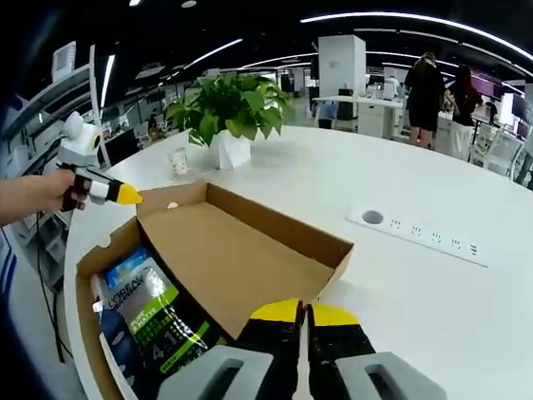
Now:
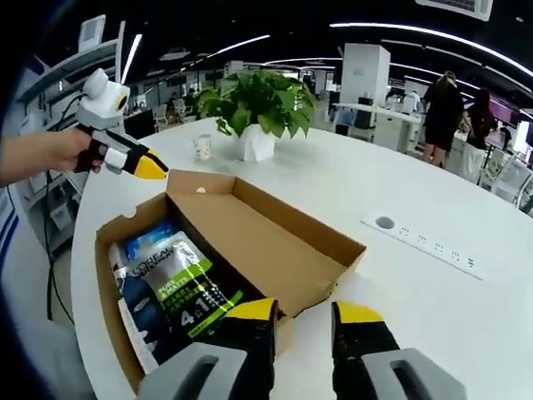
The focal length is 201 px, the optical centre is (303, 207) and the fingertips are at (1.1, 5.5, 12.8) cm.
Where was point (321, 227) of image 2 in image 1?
[304, 228]
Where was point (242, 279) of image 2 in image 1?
[203, 311]
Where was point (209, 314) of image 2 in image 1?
[178, 348]
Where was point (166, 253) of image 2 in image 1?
[137, 282]
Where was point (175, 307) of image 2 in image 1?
[146, 340]
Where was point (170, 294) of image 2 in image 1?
[141, 327]
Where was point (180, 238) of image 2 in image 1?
[149, 264]
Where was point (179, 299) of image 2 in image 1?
[149, 332]
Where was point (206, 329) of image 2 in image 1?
[176, 364]
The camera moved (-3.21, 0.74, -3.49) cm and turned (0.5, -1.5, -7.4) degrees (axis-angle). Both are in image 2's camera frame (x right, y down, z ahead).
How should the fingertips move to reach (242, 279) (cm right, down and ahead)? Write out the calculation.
Match in image 1: (203, 311)
Lens distortion: too large to triangulate
Depth by eye: about 17.5 cm
Right of the camera: about -5.7 cm
Down from the camera: about 6.8 cm
From the fingertips = (right, down, depth) - fingertips = (-5.7, 6.8, 17.5) - (1.1, 5.5, 12.8) = (-6.8, 1.3, 4.7) cm
Between the fingers? no
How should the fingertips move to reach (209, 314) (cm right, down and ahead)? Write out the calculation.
Match in image 1: (178, 348)
Lens distortion: too large to triangulate
Depth by eye: about 15.3 cm
Right of the camera: about -8.8 cm
Down from the camera: about 10.0 cm
From the fingertips = (right, down, depth) - fingertips = (-8.8, 10.0, 15.3) - (1.1, 5.5, 12.8) = (-9.9, 4.5, 2.5) cm
Between the fingers? no
